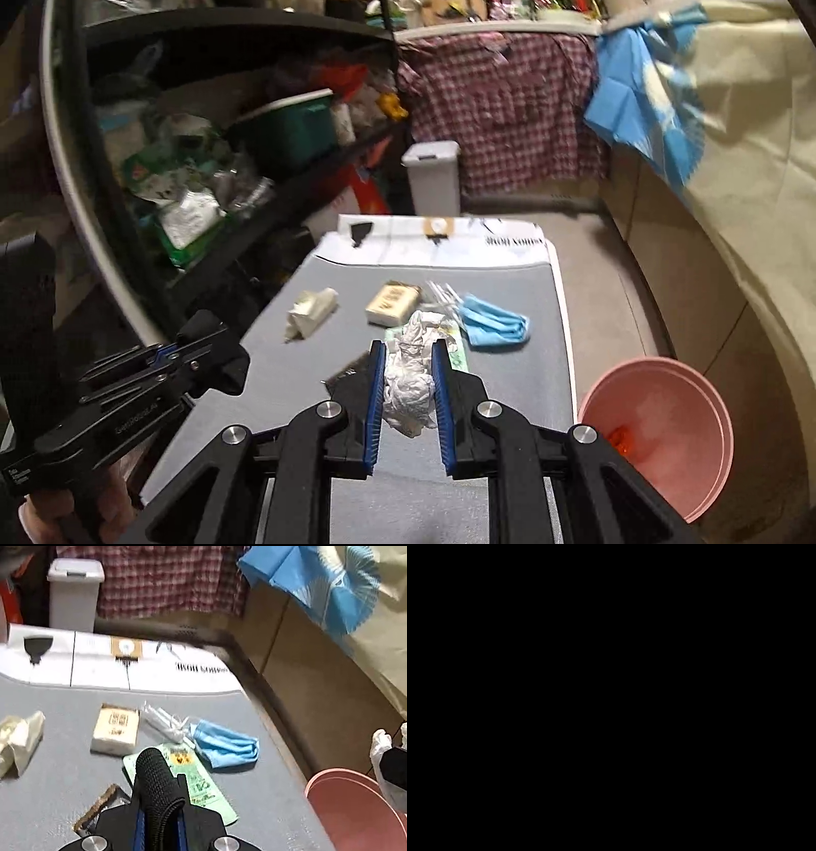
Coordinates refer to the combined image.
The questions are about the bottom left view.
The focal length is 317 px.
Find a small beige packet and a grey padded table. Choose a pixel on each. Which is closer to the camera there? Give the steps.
Small beige packet: at (115, 729), depth ~ 38.8 cm
Grey padded table: at (58, 796), depth ~ 31.9 cm
Depths: 31.9 < 38.8
Closer to the camera: grey padded table
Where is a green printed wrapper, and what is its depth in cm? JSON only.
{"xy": [202, 785], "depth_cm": 37.0}
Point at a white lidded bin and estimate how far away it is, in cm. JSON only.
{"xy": [75, 595], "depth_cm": 100.3}
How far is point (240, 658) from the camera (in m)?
1.400
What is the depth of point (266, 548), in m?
0.895
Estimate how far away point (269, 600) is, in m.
1.081
